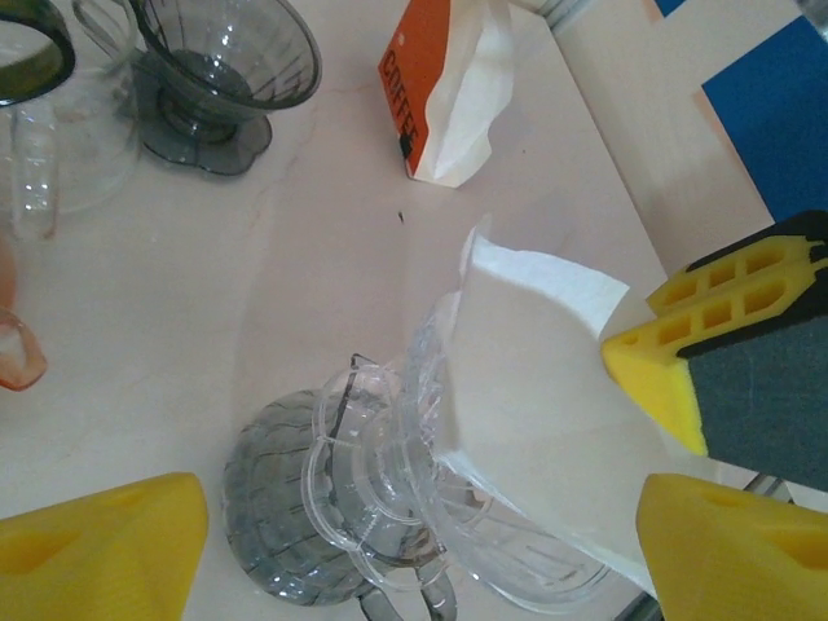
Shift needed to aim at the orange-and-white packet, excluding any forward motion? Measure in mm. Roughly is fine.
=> Right 20 millimetres / up 73 millimetres
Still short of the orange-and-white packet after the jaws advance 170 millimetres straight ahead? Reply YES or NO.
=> YES
